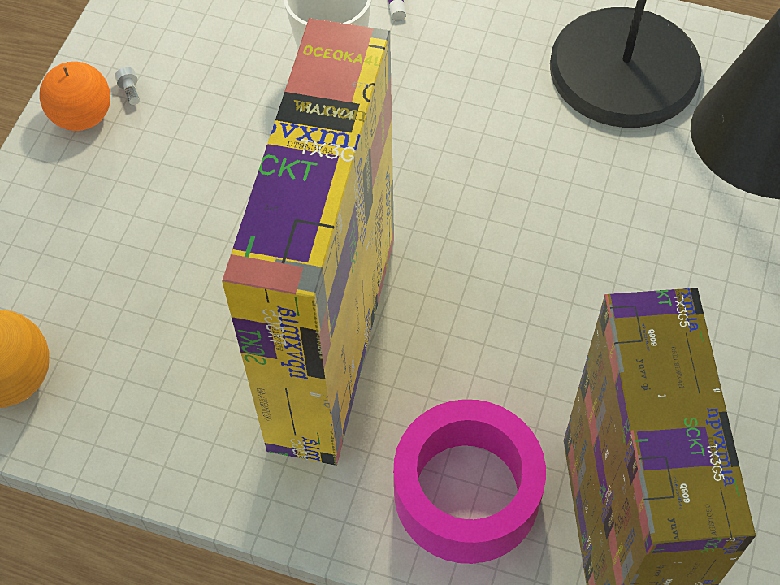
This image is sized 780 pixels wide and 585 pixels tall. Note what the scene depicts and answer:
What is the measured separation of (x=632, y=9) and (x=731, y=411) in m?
0.405

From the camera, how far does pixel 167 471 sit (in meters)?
0.915

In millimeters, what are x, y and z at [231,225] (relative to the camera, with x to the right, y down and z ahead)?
(-135, -57, 1026)

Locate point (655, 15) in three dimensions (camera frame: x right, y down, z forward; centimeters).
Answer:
(24.7, -25.8, 111.6)

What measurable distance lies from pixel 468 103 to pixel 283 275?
44.3 centimetres

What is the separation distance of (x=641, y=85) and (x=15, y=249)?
56.6 cm

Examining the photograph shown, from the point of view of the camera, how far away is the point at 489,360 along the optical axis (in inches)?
37.74

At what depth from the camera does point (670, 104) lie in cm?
106.3

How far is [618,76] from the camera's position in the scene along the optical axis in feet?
3.543

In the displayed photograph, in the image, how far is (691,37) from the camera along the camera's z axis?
1.125 metres

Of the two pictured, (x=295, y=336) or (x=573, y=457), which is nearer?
(x=295, y=336)

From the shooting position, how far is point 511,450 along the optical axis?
0.885 meters

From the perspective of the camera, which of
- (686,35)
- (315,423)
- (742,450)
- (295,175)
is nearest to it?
(295,175)

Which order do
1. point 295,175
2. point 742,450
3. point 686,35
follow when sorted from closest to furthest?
point 295,175 < point 742,450 < point 686,35

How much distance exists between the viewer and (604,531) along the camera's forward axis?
78.4 centimetres

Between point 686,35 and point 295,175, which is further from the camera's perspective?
point 686,35

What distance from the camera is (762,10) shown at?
7.038ft

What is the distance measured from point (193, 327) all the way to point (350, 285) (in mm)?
208

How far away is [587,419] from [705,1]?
1.538 metres

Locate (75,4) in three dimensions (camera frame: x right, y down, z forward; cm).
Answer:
(-57.0, -52.2, 217.4)

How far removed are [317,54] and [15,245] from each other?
37.7cm

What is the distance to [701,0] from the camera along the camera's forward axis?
2159mm

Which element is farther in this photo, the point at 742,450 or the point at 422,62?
the point at 422,62
